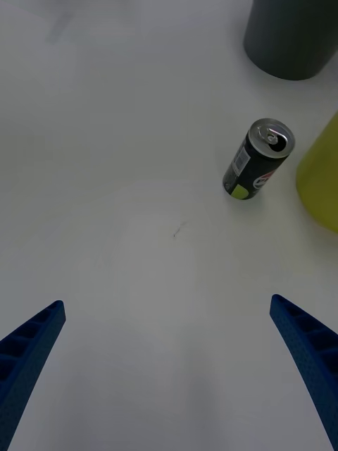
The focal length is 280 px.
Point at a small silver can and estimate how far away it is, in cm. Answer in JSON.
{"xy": [256, 161], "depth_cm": 30.2}
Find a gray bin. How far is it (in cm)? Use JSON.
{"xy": [293, 36], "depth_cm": 41.2}
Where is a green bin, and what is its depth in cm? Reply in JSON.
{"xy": [321, 177], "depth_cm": 34.2}
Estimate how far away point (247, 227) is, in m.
0.368
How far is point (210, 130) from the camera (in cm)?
41.8
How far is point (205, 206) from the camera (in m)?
0.370
